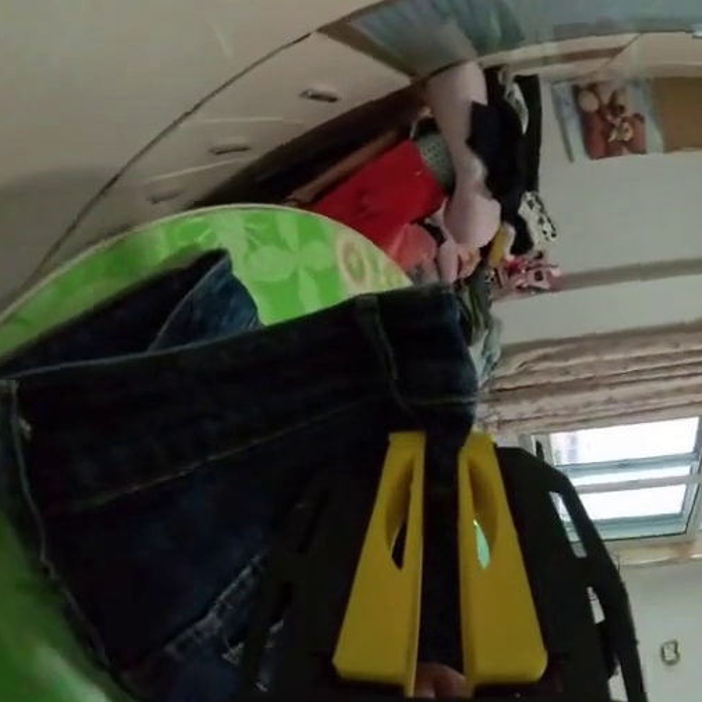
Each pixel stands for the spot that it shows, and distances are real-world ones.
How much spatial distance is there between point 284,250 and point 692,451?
3.223 m

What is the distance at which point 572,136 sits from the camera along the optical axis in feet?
4.952

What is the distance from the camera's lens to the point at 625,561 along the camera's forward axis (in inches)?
95.52

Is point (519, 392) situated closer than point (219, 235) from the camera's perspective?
No

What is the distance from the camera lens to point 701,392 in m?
1.549

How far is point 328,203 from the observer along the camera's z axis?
0.975 meters

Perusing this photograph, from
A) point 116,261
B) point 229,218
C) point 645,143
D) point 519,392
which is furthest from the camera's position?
point 519,392

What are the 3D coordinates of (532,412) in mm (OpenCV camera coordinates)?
(999, 316, 1998)

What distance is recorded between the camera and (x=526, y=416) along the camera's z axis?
2026mm

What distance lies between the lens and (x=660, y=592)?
7.201ft

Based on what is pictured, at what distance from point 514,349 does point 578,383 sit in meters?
0.391

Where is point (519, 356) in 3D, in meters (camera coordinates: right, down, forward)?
(0.886, 0.007, 1.963)

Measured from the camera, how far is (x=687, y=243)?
148.4 centimetres

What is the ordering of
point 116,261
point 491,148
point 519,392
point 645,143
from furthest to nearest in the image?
point 519,392, point 645,143, point 491,148, point 116,261

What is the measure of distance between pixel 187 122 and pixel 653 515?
379.4 cm

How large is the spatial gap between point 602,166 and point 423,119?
124.0 cm

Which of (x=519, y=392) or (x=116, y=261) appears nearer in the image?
(x=116, y=261)

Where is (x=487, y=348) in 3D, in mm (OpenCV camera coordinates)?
(672, -28, 1882)

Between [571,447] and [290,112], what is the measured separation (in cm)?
282.1

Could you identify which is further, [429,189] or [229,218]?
[429,189]

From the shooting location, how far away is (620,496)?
2.507m

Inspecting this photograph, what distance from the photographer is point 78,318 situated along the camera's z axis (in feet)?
0.597

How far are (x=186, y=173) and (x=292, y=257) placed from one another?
1.966ft
